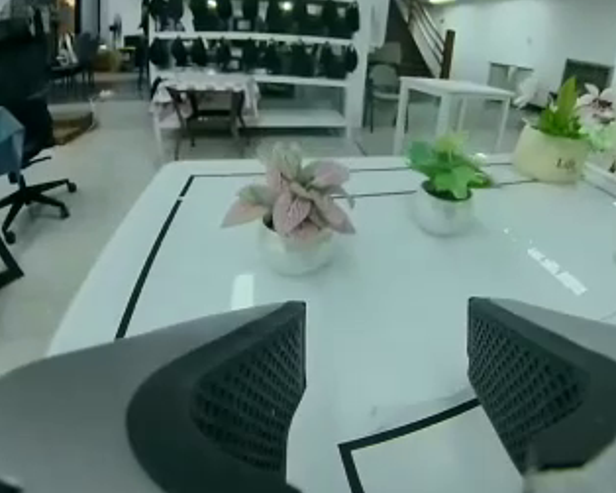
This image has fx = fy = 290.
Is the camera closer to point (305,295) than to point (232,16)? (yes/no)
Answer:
yes
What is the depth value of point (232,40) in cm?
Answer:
approximately 235.9 centimeters
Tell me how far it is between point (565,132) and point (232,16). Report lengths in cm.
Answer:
approximately 299.4 centimeters
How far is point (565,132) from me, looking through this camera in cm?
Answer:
approximately 31.7 centimeters
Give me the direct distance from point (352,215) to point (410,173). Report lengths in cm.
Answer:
approximately 15.1 centimeters
